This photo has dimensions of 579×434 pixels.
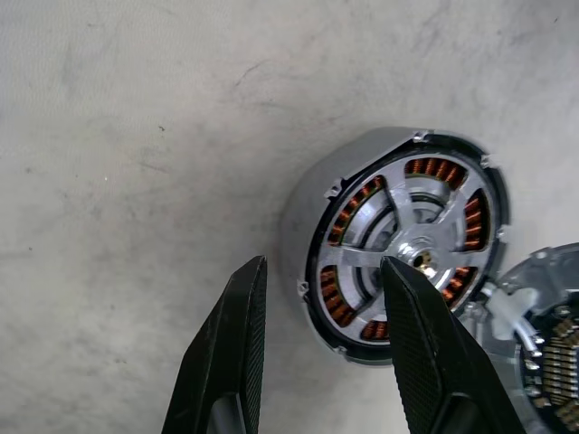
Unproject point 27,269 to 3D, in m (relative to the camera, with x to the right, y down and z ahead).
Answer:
(-0.081, 0.017, 0.109)

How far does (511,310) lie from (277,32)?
129mm

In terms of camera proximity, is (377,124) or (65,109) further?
(377,124)

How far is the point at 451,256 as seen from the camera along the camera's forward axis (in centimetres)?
12.7

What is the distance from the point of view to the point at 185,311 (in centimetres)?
13.3

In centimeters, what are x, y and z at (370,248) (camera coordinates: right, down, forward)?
(2.7, 1.1, 11.8)

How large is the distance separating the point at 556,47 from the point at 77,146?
222mm

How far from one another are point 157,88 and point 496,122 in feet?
0.521

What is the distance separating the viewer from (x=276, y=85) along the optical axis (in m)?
0.128

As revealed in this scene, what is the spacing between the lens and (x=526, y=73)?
0.576ft

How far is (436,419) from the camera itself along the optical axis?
0.063 meters

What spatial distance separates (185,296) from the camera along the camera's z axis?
0.132 metres

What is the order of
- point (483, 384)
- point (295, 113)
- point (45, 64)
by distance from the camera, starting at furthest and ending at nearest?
point (295, 113)
point (45, 64)
point (483, 384)

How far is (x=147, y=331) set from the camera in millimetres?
129

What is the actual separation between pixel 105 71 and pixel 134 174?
0.104 feet

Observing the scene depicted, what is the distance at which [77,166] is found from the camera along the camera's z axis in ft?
0.355

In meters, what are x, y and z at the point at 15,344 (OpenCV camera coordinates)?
(-0.088, 0.042, 0.113)

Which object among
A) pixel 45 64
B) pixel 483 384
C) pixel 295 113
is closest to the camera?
pixel 483 384

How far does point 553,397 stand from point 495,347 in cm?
3.2

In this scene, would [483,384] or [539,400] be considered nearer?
[483,384]

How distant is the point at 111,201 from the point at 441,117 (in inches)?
5.59

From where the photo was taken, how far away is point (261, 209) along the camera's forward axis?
136 mm

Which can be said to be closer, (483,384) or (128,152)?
(483,384)
